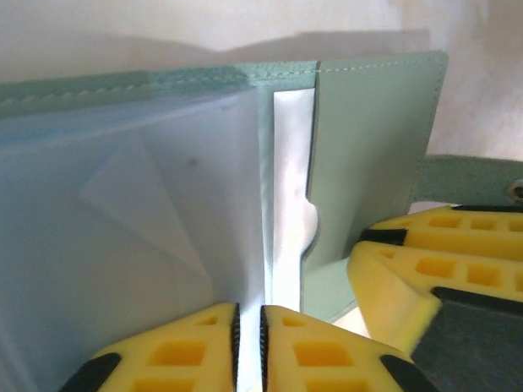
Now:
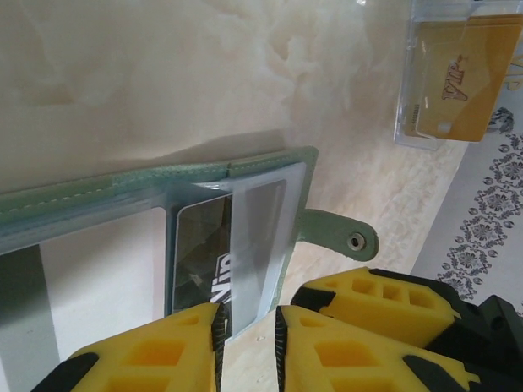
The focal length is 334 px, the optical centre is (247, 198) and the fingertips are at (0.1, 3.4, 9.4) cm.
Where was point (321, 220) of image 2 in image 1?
[457, 168]
